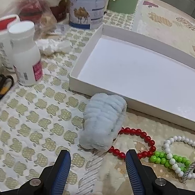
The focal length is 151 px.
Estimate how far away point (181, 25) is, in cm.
51.4
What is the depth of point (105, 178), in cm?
18.9
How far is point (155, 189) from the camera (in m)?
0.071
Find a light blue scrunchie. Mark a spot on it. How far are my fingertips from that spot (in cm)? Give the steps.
Where the fingertips would meet: at (98, 153), depth ≈ 13.1 cm
Light blue scrunchie: at (103, 121), depth ≈ 18.5 cm
Ahead = object depth − fingertip depth = 18.5 − 13.1 = 5.4 cm
Right of the fingertips ≈ 0.7 cm
Down from the fingertips ≈ -2.6 cm
Straight-line distance = √(ahead² + right² + down²) = √(5.4² + 0.7² + (-2.6)²) = 6.0 cm
